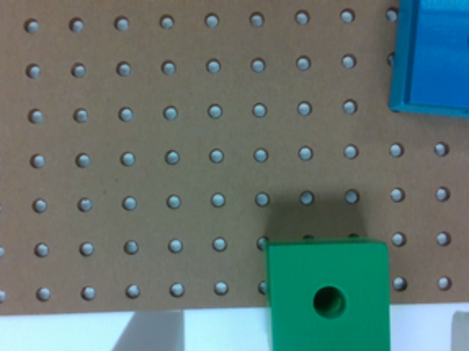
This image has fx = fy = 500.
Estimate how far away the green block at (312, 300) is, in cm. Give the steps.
True size ≈ 5.7 cm
Endpoints: (270, 302), (388, 298)
Apparent size = √((388 − 270)² + (302 − 298)²) = 118 px
Depth = focal length × true size ÷ apparent size = 500 × 5.7 ÷ 118 = 24.2 cm
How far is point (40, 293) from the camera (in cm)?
28.0
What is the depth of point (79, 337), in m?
0.280
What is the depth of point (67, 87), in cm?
27.6
